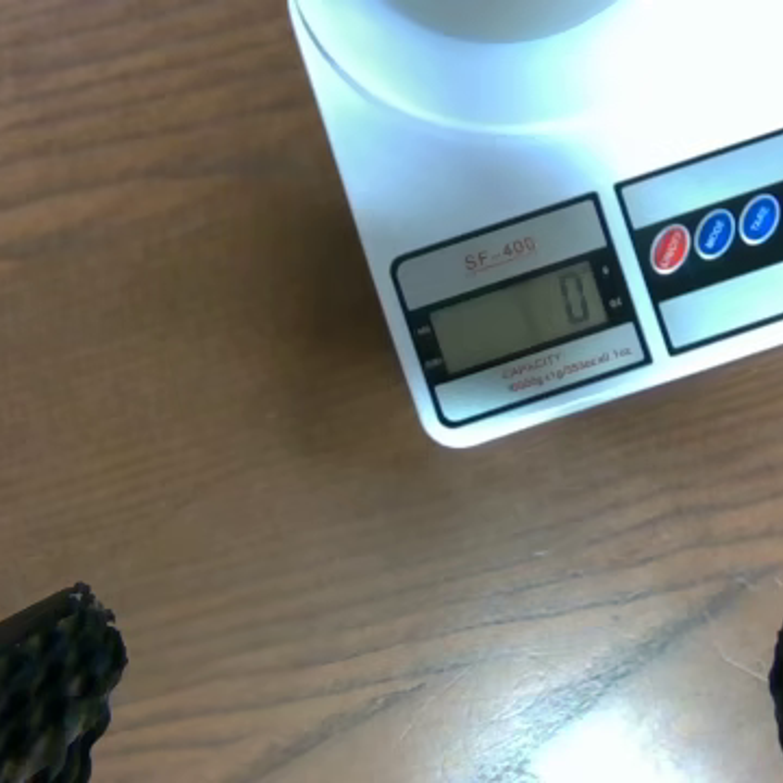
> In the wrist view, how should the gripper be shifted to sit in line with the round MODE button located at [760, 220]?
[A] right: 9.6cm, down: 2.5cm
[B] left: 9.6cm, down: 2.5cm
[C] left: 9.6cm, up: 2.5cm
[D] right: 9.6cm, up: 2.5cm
[D] right: 9.6cm, up: 2.5cm
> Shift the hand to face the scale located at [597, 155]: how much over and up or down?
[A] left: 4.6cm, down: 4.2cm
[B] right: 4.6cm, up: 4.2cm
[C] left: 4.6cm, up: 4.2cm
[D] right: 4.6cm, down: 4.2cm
[B] right: 4.6cm, up: 4.2cm
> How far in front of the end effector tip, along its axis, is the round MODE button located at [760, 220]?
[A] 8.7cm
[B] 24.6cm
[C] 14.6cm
[C] 14.6cm
